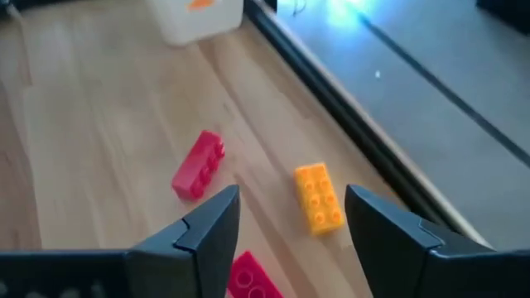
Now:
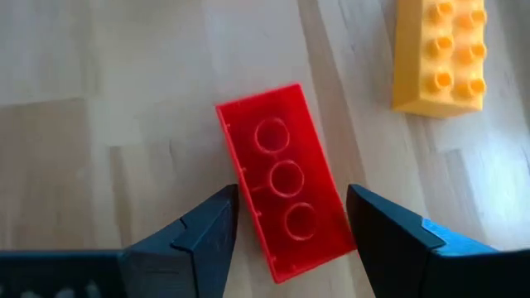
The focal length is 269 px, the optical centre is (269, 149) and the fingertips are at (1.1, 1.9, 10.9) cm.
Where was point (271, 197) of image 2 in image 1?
out of view
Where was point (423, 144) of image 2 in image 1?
[333, 249]
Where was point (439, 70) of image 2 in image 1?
[315, 215]
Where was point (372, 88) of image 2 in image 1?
[295, 230]
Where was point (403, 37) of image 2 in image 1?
[300, 200]
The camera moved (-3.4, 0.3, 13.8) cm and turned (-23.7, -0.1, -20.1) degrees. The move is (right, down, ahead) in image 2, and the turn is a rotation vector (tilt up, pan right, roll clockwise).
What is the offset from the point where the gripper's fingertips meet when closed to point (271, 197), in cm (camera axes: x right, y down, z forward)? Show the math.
Match in image 1: out of view, so can't triangulate
Depth ≈ 9.3 cm
Right of the camera = (x - centre x) · depth / focal length = (271 - 269) · 9.3 / 269 = 0.1 cm
Down from the camera = (y - centre y) · depth / focal length = (197 - 149) · 9.3 / 269 = 1.7 cm
Offset = (right, down, depth) - fingertips = (0.1, 1.7, 9.3) - (1.1, 1.9, 10.9) = (-1.0, -0.2, -1.6) cm
If I closed now, would that point be between the fingertips? yes
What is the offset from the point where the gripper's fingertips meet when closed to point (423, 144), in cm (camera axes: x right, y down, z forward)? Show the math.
Match in image 1: (333, 249)
Lens distortion: small
Corrected for the turn = (333, 249) rotated by (23.7, 0.1, 20.1) degrees = (312, 150)
Disparity in x = 312 - 423 = -111 px
Pixels from centre = 312 - 269 = 43 px
Depth = (focal length · move right - pixels from centre · move ahead) / disparity = (269 · (-3.4) - 43 · 13.8) / (-111) = (-914.6 - 593.4) / (-111) = -1508 / (-111) = 13.6 cm
Right of the camera = (x - centre x) · depth / focal length = (423 - 269) · 13.6 / 269 = 7.8 cm
Down from the camera = (y - centre y) · depth / focal length = (144 - 149) · 13.6 / 269 = -0.3 cm
Offset = (right, down, depth) - fingertips = (7.8, -0.3, 13.6) - (1.1, 1.9, 10.9) = (6.7, -2.2, 2.7) cm
If I closed now, would that point be between the fingertips? no
